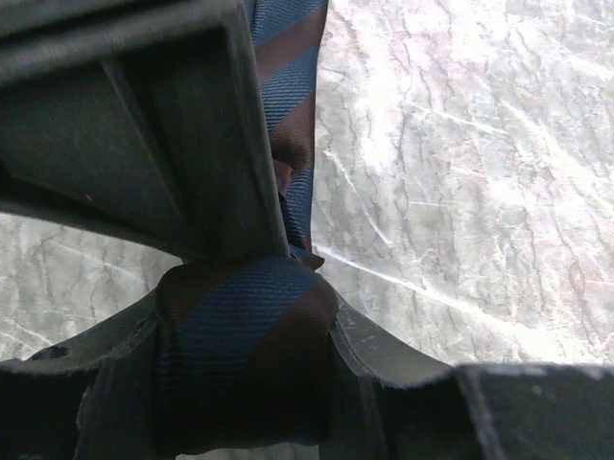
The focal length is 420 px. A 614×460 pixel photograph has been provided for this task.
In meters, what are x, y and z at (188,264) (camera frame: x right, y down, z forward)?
(-0.033, 0.010, 0.112)

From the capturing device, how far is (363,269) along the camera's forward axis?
159 millimetres

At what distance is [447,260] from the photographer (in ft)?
0.535

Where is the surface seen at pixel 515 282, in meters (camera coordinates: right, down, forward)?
(0.078, 0.020, 0.163)

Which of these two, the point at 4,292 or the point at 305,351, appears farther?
the point at 4,292

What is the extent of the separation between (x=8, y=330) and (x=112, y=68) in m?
0.123

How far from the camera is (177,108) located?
0.078m

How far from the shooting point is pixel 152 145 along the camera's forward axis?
3.24 inches

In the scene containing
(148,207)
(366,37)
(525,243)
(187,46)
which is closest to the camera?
(187,46)

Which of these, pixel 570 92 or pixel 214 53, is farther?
pixel 570 92

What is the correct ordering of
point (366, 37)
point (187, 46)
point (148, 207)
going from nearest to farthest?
point (187, 46)
point (148, 207)
point (366, 37)

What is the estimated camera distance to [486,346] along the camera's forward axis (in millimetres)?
155

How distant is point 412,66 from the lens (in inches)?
7.33

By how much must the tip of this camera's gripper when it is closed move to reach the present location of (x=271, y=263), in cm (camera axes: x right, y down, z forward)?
(1.0, -0.9, -3.7)

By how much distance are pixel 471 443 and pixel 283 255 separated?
81 mm

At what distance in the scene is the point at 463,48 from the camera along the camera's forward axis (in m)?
0.191

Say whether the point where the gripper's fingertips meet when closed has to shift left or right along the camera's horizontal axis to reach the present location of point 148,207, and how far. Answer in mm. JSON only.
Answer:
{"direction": "left", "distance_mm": 18}

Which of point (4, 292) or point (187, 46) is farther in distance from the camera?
point (4, 292)

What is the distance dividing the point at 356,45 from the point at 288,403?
15.4cm

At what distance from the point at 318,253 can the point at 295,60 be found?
0.260 ft

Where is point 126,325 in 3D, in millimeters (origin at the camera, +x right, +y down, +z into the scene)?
(-40, 21, 88)

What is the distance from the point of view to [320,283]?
0.113 meters

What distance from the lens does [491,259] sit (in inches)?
6.48

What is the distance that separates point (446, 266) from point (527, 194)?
4.7 cm

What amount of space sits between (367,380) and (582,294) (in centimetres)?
13.7

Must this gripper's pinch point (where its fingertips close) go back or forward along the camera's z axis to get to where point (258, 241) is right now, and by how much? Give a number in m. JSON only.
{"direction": "back", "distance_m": 0.038}

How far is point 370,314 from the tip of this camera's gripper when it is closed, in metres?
0.045
